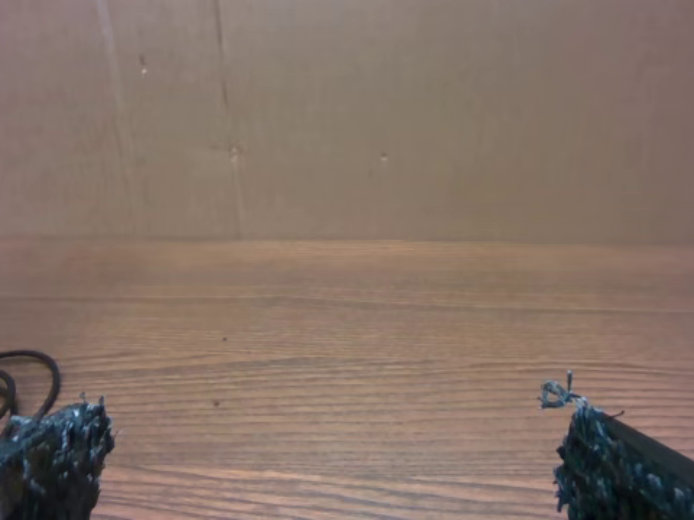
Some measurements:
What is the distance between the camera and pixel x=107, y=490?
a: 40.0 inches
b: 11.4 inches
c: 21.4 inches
b: 11.4 inches
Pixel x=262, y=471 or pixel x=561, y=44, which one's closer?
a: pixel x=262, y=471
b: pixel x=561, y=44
a: pixel x=262, y=471
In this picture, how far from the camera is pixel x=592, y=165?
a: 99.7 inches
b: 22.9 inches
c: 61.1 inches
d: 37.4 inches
b: 22.9 inches
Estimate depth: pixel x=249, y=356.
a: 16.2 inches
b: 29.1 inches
a: 16.2 inches
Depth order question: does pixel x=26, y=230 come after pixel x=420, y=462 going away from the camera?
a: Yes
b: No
a: Yes
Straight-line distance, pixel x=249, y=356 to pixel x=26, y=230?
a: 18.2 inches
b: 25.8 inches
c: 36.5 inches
a: 18.2 inches
